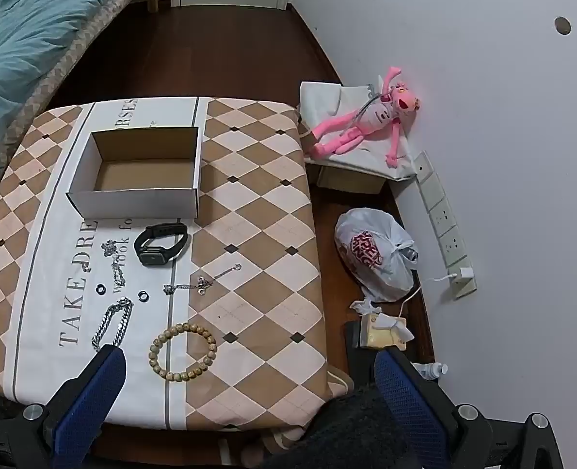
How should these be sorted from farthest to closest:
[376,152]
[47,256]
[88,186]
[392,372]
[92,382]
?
[376,152] > [88,186] > [47,256] > [392,372] > [92,382]

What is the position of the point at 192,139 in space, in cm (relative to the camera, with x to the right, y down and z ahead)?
(-14.1, -14.5, 41.9)

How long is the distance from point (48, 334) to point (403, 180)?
1.023 meters

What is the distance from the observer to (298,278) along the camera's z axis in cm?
39.7

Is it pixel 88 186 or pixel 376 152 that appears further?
pixel 376 152

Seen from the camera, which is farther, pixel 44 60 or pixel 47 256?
pixel 44 60

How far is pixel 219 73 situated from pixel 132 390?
4.727 ft

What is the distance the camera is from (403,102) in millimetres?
791

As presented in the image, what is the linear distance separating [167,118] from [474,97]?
718 mm

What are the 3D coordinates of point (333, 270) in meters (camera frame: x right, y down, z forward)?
(0.142, 0.109, 0.919)

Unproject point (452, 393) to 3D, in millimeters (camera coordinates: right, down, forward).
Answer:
(483, 427, 667)

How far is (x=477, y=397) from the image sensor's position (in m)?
0.574

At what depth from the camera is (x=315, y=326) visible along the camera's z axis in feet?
1.215

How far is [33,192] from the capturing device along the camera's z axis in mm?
362

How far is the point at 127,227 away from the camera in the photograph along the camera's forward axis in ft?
1.235

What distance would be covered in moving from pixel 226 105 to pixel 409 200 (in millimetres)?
660

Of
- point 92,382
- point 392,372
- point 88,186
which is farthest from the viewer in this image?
point 88,186

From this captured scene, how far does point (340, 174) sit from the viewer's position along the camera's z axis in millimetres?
922

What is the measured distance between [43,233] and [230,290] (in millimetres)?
302

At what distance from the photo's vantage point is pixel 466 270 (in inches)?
25.32

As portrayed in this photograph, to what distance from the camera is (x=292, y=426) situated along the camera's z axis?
31.5 cm

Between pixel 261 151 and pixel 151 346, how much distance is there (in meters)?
0.350

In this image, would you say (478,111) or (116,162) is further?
(478,111)
